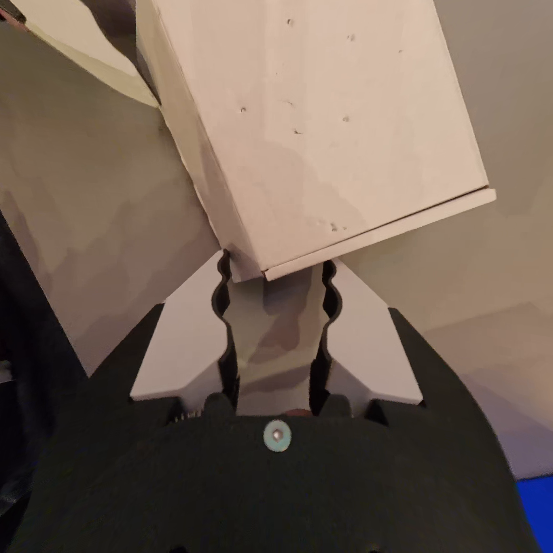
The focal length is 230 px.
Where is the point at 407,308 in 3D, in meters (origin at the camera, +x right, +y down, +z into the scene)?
(0.090, 0.022, 0.160)

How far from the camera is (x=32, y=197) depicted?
18.1cm

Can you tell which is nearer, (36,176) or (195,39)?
(195,39)

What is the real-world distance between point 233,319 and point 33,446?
0.219 metres

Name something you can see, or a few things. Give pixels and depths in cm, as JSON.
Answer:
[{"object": "table", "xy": [75, 209], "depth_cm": 17.8}, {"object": "closed box", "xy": [314, 119], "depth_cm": 10.1}]

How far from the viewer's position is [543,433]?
0.520 ft

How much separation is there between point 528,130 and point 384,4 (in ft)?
0.390

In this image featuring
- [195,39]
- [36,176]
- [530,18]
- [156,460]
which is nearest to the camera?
[156,460]

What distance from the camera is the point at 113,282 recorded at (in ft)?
0.597

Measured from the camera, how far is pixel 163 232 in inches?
6.81

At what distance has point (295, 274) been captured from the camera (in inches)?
6.53

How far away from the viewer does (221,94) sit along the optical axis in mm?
102

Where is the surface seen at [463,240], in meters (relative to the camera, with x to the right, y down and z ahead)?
(0.121, -0.023, 0.150)

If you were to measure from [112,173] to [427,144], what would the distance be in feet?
0.659

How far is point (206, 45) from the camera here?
99 mm

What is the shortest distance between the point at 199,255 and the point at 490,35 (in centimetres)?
22.3

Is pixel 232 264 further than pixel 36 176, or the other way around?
pixel 36 176

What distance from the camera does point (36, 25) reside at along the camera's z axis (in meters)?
0.101
